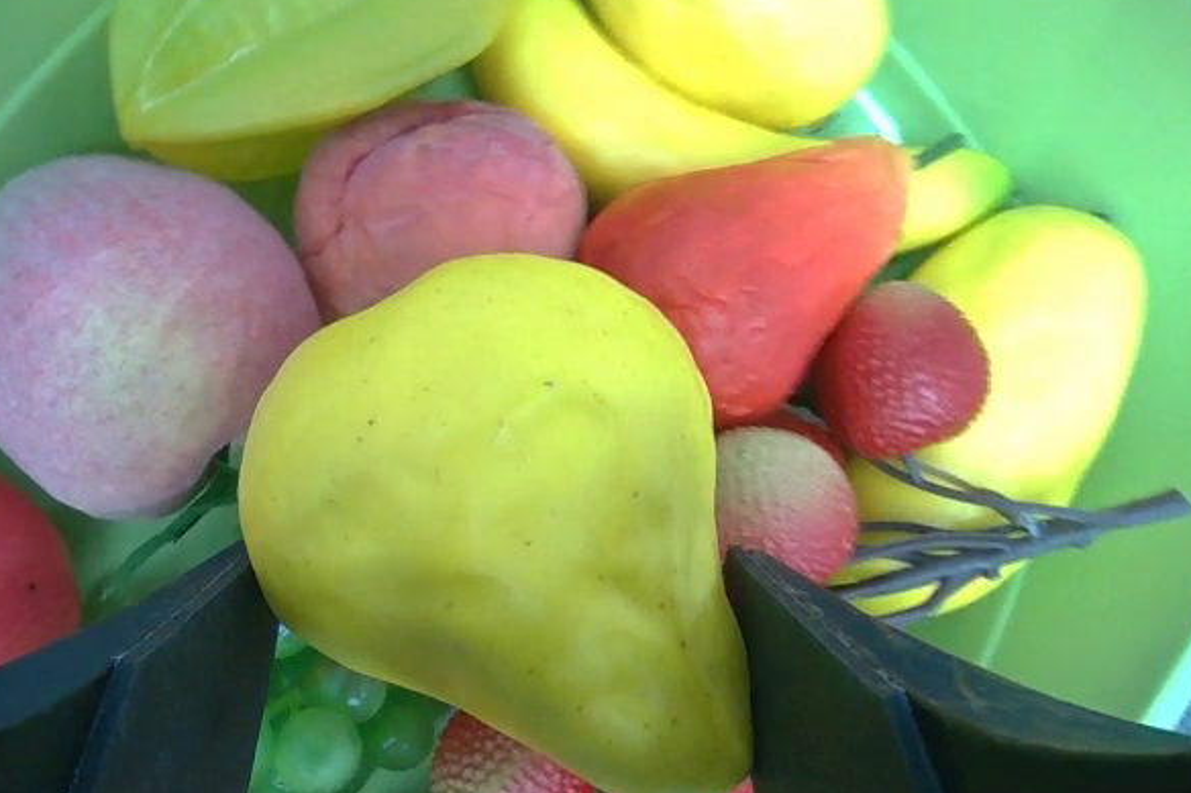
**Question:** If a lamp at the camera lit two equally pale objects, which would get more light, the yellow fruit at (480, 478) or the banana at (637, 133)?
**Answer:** The yellow fruit

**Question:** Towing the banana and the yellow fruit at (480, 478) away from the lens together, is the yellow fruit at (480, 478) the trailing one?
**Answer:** Yes

